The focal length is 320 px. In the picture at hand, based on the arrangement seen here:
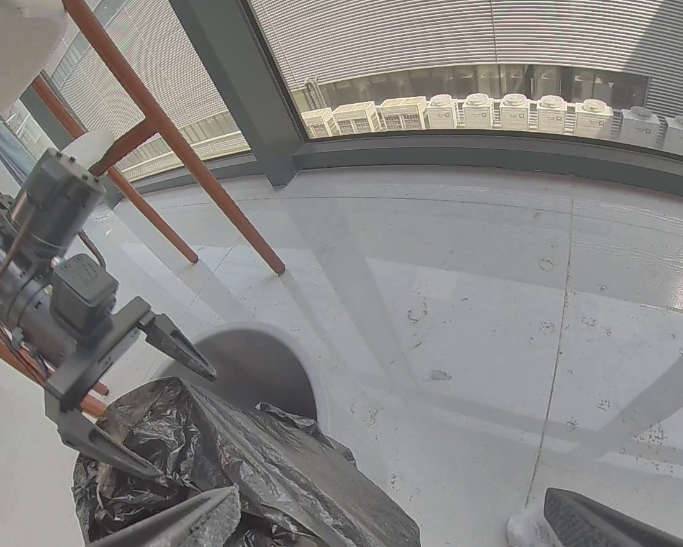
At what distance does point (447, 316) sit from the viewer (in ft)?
1.587

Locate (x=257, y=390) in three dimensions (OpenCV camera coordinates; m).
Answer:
(-0.098, 0.127, 0.341)

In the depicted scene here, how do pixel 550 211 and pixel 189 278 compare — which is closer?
pixel 550 211

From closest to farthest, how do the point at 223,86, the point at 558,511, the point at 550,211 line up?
the point at 558,511 → the point at 550,211 → the point at 223,86

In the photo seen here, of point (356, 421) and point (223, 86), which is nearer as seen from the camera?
point (356, 421)

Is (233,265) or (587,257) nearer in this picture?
(587,257)

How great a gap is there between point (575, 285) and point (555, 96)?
44.0 cm

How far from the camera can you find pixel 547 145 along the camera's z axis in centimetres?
60.7

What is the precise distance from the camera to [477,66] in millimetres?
620

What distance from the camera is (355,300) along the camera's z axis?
1.891 ft

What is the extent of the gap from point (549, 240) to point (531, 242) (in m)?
0.035

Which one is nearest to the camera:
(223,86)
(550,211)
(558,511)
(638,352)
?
(558,511)

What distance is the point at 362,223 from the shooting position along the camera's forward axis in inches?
28.23

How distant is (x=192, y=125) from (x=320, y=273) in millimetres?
933

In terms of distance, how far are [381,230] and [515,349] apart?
14.79 inches

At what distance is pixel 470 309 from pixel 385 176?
462 mm

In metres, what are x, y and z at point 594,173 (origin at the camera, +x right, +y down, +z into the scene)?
(0.526, -0.240, 0.553)

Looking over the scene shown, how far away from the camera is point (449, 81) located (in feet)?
2.219

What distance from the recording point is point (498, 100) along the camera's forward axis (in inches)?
25.39

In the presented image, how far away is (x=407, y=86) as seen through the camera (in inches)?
28.94

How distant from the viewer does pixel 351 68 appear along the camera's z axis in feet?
2.510

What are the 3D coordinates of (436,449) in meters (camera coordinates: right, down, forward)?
(0.120, 0.226, 0.358)

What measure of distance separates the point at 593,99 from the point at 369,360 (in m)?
0.710
